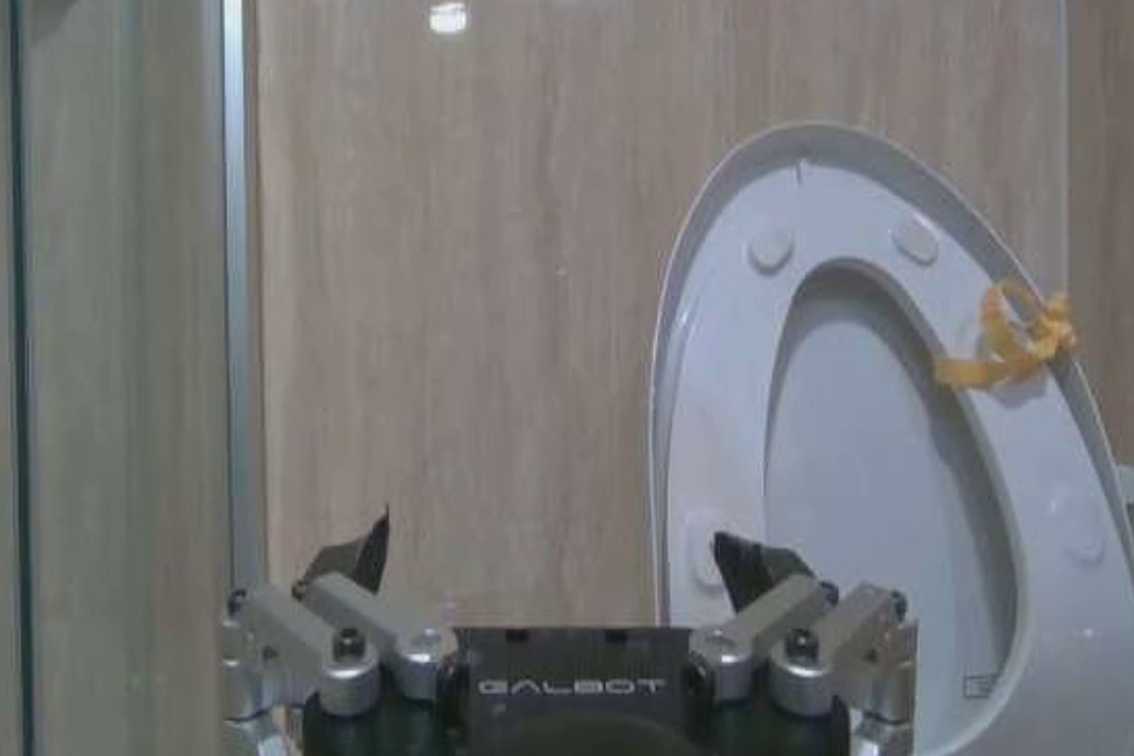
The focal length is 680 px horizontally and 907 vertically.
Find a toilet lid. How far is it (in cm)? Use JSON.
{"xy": [829, 265], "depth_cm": 58.6}
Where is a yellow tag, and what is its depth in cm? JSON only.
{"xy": [1024, 348], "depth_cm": 55.1}
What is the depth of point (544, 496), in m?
0.818
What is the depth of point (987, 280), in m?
0.586
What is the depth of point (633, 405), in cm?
83.9
